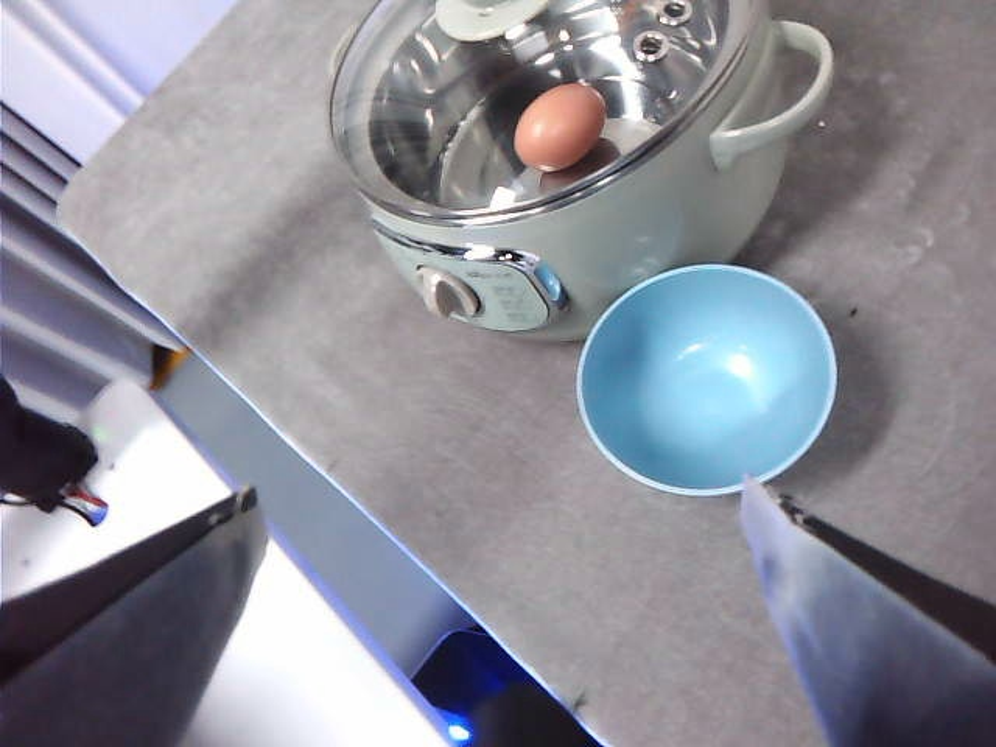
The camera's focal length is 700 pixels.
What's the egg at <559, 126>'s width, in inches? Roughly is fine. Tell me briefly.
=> The egg at <559, 126> is roughly 2 in across.
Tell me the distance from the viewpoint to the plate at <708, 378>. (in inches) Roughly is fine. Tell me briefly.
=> The plate at <708, 378> has a depth from the camera of 15 in.
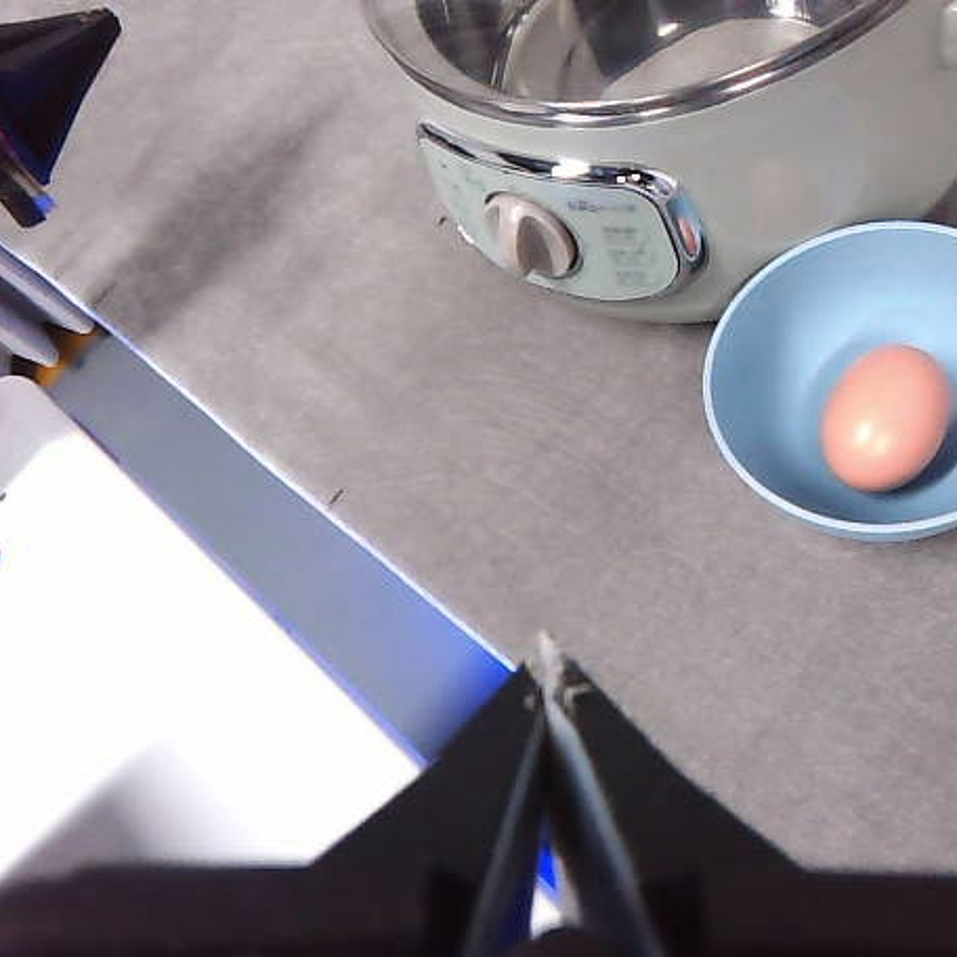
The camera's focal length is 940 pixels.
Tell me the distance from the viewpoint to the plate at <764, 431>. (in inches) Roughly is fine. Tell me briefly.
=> The plate at <764, 431> has a depth from the camera of 15 in.
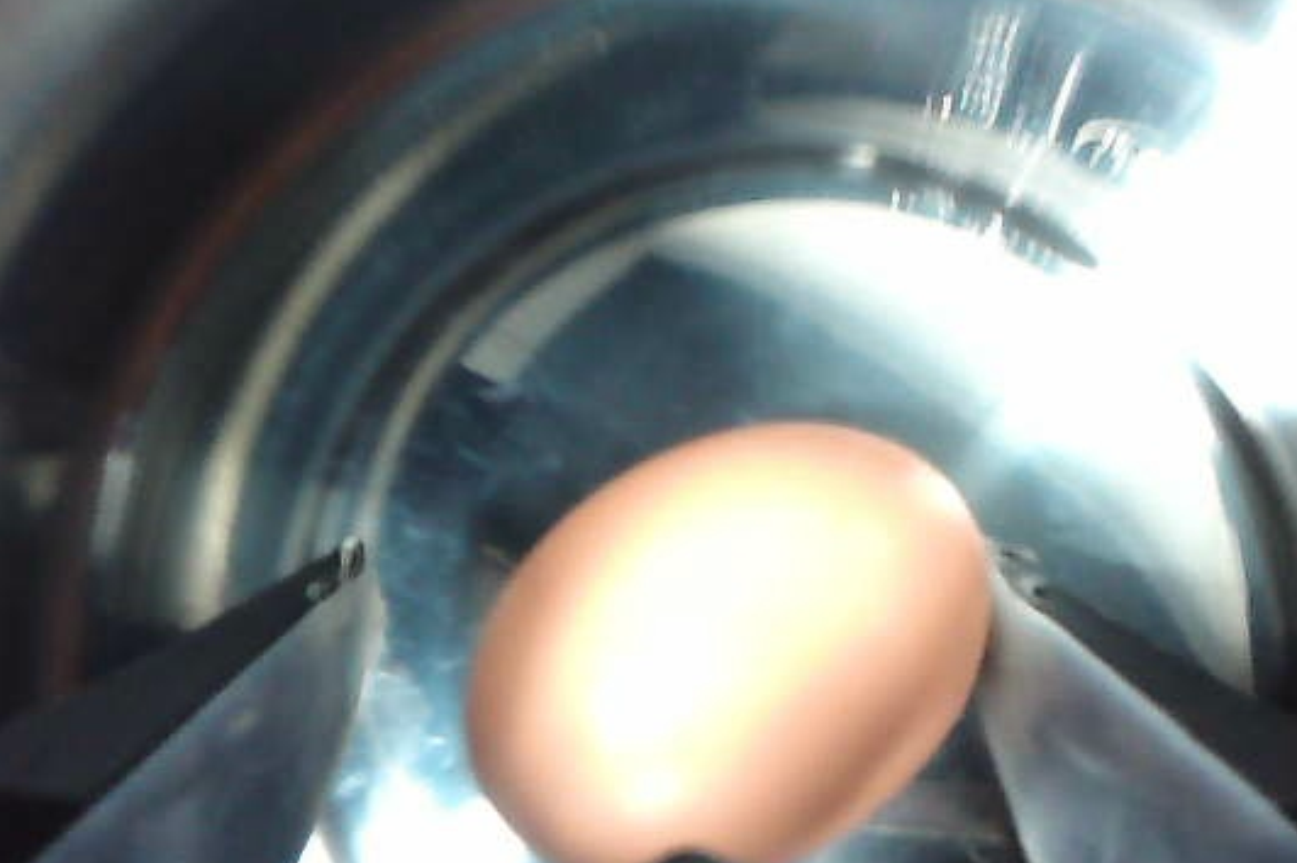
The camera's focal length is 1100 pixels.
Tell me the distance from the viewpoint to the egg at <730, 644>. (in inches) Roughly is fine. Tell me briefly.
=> The egg at <730, 644> has a depth from the camera of 4 in.
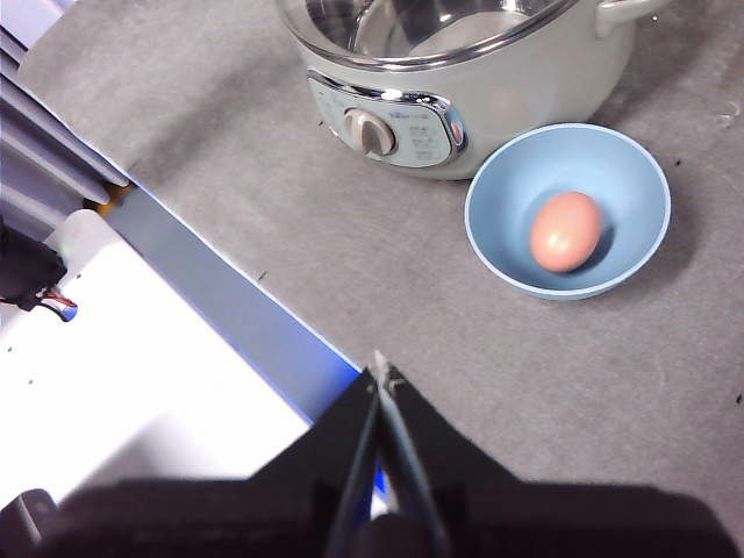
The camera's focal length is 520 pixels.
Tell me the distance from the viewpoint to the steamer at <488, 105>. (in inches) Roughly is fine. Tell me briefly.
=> The steamer at <488, 105> has a depth from the camera of 13 in.
